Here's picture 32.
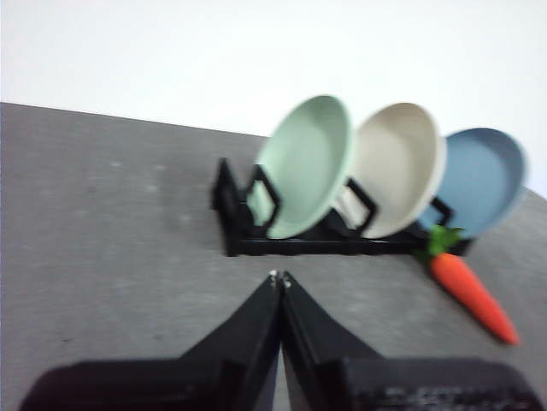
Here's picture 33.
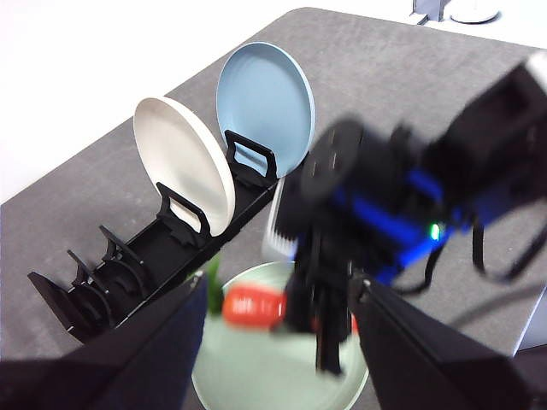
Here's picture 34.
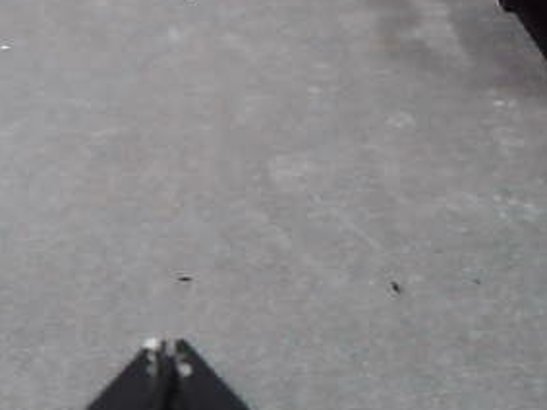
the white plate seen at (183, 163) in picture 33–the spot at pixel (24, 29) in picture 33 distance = 376 mm
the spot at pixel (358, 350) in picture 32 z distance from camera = 81 mm
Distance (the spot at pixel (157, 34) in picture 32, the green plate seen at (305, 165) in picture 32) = 389 mm
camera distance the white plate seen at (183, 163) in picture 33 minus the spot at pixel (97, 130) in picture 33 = -268 mm
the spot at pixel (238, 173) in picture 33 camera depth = 644 mm
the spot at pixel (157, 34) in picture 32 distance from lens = 703 mm
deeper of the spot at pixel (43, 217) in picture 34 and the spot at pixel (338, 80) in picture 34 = the spot at pixel (338, 80) in picture 34
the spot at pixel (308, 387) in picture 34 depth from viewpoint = 276 mm
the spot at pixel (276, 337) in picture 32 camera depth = 112 mm
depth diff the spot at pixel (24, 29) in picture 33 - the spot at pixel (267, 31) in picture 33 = -382 mm
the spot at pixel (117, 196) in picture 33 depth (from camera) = 686 mm
